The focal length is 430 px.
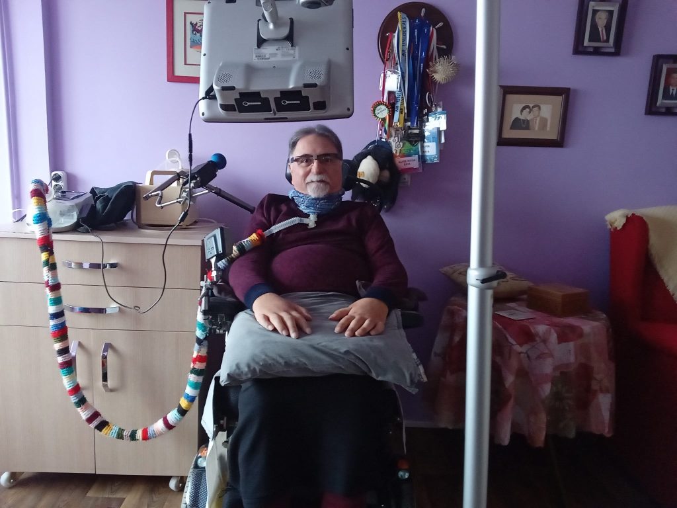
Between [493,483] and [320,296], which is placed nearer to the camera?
[320,296]

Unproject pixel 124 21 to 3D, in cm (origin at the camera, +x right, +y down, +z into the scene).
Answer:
(-84, -92, 171)

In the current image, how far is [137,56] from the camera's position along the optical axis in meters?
1.73

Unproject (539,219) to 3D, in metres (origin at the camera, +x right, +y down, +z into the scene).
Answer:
(0.85, -0.15, 1.84)

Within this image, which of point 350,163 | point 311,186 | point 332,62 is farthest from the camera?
point 350,163

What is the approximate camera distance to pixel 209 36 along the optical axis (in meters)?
1.11

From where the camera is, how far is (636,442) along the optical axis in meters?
1.55

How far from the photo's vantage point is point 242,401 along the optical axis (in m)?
1.04

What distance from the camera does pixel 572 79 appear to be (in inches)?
69.4

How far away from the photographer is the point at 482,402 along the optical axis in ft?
2.61

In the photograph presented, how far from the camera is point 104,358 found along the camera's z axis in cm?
137

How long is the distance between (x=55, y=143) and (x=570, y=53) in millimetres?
2115

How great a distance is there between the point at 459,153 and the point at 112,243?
1.33m

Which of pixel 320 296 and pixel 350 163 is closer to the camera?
pixel 320 296

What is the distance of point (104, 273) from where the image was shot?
53.3 inches

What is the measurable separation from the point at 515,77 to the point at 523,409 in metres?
1.27

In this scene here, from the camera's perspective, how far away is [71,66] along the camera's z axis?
68.2 inches

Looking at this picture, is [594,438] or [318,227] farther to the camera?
[594,438]

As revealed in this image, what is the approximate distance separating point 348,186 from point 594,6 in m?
1.23

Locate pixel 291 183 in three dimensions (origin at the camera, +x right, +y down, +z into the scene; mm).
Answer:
(-156, -235, 1450)

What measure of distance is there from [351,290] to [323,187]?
337 millimetres

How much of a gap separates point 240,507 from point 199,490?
0.60 feet

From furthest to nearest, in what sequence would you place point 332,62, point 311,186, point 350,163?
point 350,163 > point 311,186 > point 332,62
